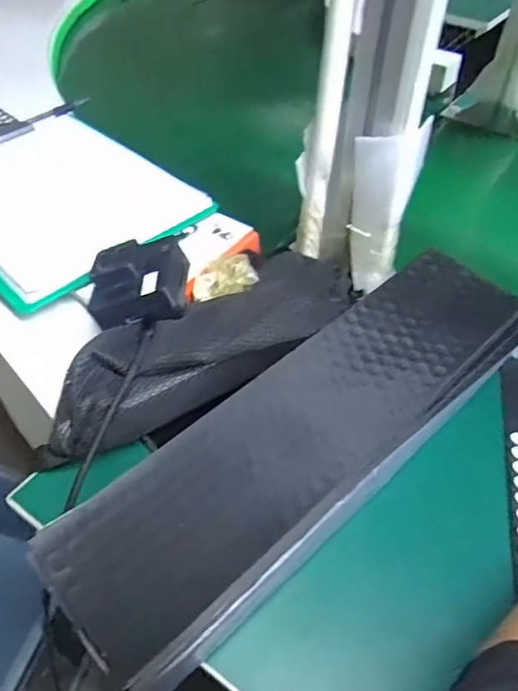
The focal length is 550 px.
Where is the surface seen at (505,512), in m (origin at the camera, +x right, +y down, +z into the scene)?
(0.183, 0.124, 0.401)

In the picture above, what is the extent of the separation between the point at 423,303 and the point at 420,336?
0.045 metres

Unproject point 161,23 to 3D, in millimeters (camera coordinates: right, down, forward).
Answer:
(-223, -734, 1266)

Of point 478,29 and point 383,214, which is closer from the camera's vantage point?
point 383,214

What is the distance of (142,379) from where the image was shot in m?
0.399

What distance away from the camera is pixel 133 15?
1227 mm

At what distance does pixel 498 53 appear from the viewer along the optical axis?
77.9 cm

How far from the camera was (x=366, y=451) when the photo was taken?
0.382m

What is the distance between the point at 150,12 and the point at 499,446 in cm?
127.4

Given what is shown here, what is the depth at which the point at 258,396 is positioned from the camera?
0.392m

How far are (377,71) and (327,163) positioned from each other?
8.7 centimetres

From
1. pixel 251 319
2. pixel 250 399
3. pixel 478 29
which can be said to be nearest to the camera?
pixel 250 399

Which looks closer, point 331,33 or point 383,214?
point 331,33

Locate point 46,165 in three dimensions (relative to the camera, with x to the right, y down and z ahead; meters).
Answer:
(-0.249, -0.211, 0.652)

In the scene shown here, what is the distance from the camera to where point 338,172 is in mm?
487

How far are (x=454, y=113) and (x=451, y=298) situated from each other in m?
0.538

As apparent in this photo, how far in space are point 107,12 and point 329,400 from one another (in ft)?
3.670

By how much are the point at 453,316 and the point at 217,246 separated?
0.237 meters

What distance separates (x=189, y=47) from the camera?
1.291m

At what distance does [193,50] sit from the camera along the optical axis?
4.193 ft

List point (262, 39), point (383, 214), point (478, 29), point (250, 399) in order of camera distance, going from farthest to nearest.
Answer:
1. point (262, 39)
2. point (478, 29)
3. point (383, 214)
4. point (250, 399)

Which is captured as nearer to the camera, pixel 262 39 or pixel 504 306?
pixel 504 306

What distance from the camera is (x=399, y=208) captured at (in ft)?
1.571
